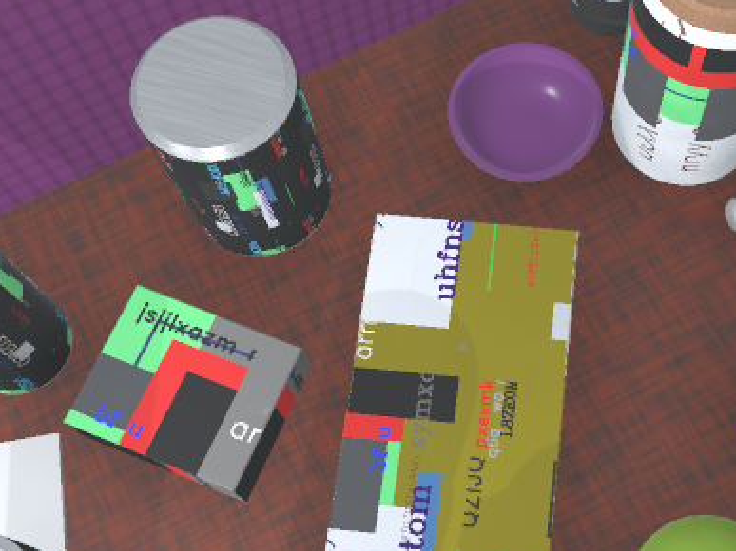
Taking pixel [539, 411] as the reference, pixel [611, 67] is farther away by 13 centimetres.
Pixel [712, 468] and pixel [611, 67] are 23 centimetres apart.
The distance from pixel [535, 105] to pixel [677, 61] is 13 centimetres.
